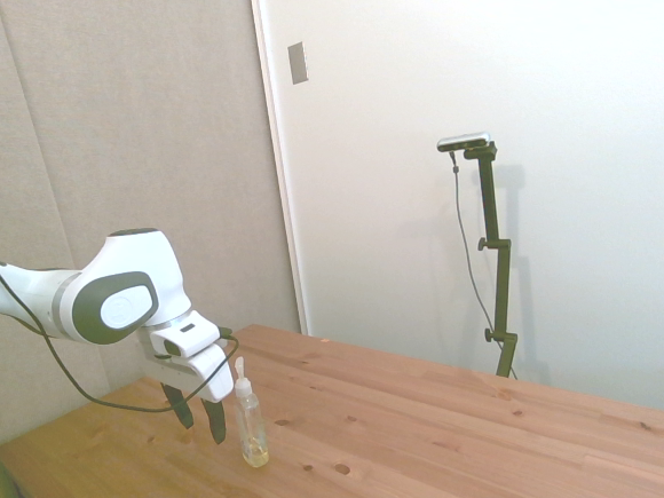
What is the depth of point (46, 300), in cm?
57.6
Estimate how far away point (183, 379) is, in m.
0.679
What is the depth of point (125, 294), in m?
0.567
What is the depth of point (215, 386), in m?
0.636
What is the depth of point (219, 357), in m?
0.644
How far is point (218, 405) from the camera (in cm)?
69.1
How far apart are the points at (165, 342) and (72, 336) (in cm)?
11.6
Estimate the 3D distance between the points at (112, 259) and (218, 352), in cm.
18.8
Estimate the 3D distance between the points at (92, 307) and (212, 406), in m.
0.240
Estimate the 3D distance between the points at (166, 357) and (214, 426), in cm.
13.0
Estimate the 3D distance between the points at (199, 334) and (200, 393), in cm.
9.3
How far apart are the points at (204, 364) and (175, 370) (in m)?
0.084
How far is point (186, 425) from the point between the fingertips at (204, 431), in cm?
4.1
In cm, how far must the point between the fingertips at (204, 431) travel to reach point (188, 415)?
4.4
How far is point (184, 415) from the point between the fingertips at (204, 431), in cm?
4.6
